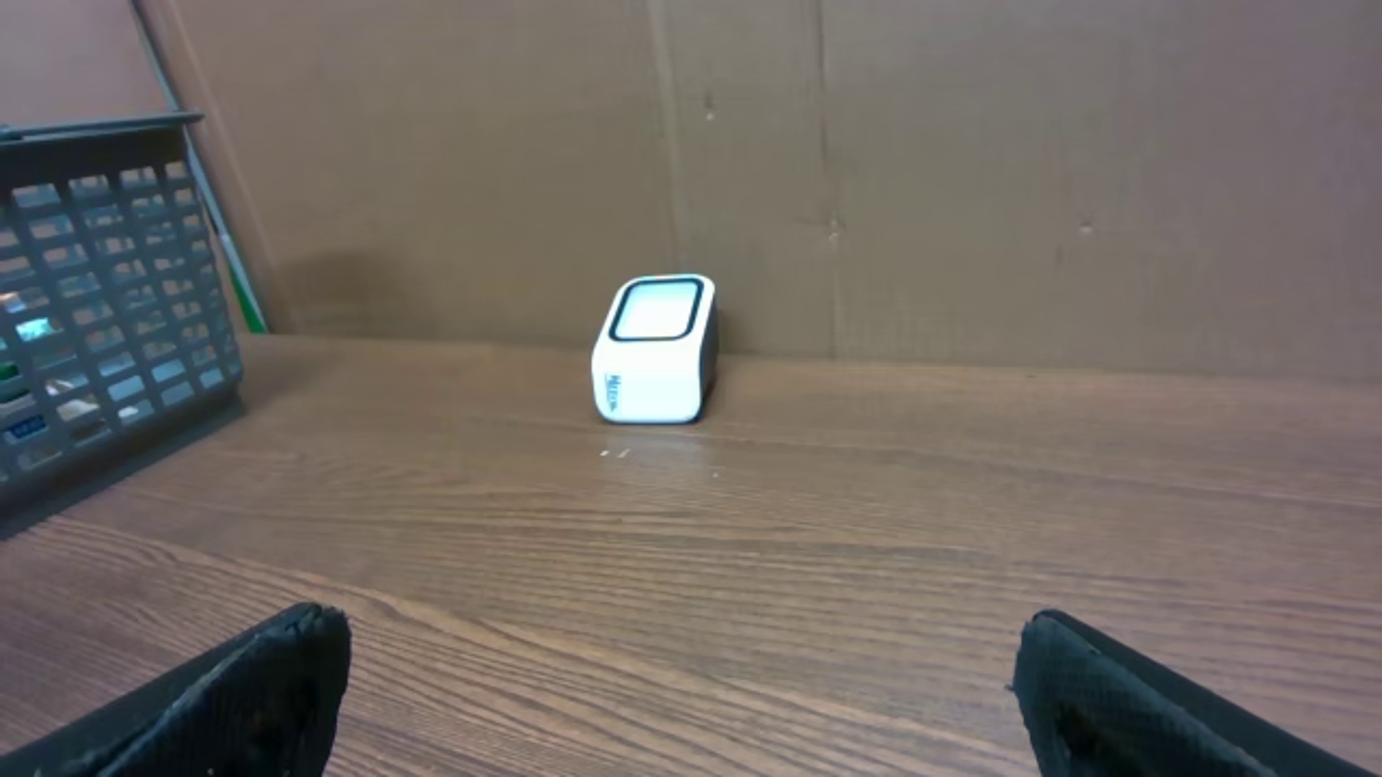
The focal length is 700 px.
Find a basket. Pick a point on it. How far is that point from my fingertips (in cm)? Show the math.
Where the fingertips would meet: pixel (682, 643), depth ≈ 9.5 cm
Basket: pixel (109, 270), depth ≈ 55.8 cm
Ahead = object depth − fingertip depth = 55.8 − 9.5 = 46.3 cm
Right of the fingertips ≈ -46.3 cm
Down from the fingertips ≈ -12.8 cm
Straight-line distance = √(ahead² + right² + down²) = √(46.3² + (-46.3)² + (-12.8)²) = 66.7 cm
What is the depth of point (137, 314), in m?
0.583
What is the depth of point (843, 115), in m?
0.551
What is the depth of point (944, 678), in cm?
31.0
